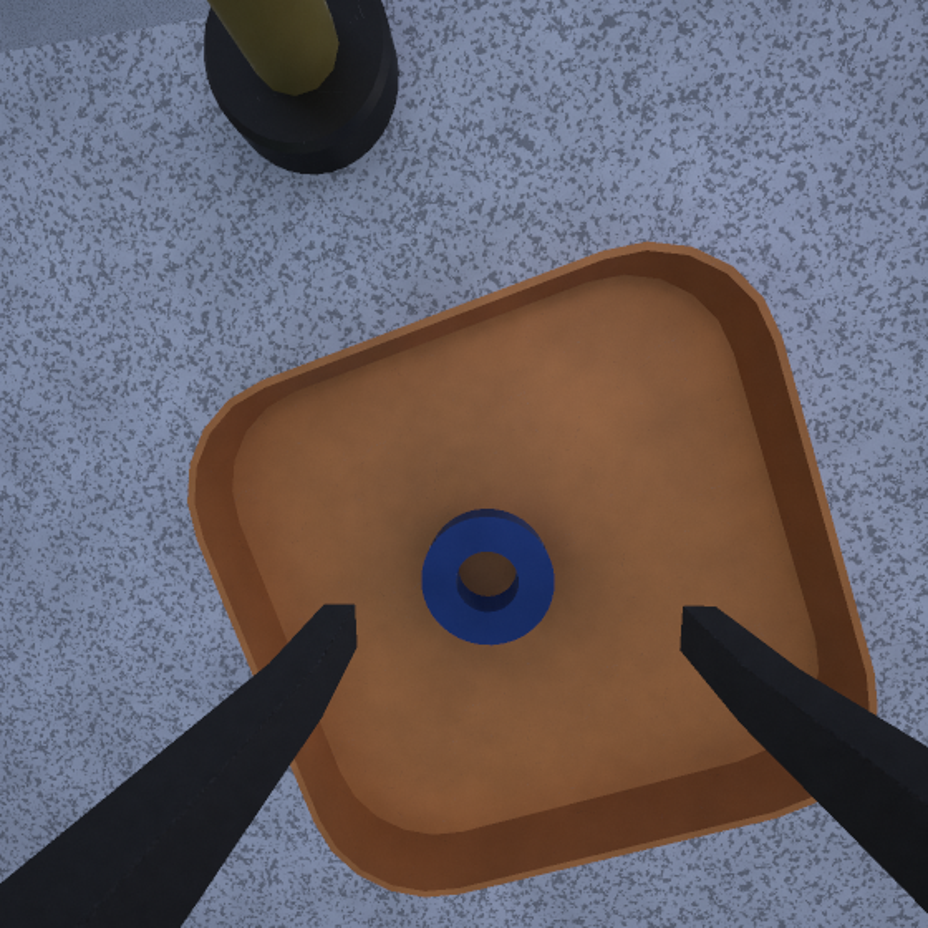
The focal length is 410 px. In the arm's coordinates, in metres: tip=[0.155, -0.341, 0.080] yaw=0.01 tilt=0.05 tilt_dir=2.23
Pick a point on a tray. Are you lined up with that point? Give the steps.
Tray: at (635, 526)
Where the gripper would land: (503, 529)
Gap right in the image: about 0.072 m
Gap up in the image: about -0.004 m
Image right, in the arm's axes = (cos(yaw), sin(yaw)) = (cos(0.01), sin(0.01)) = (1.000, 0.010)
Image up, in the arm's axes = (-sin(yaw), cos(yaw)) = (-0.010, 1.000)
Move = gap right * image right + gap up * image up = 0.072 * (1.000, 0.010) + (-0.004) * (-0.010, 1.000) = (0.072, -0.003) m
Target = tip + move = (0.155, -0.341) + (0.072, -0.003) = (0.227, -0.344) m
Length of the move = sqrt(0.072^2 + (-0.003)^2) = 0.072 m
Lined up (within 0.02 m)? 0.072 >= 0.02, so no
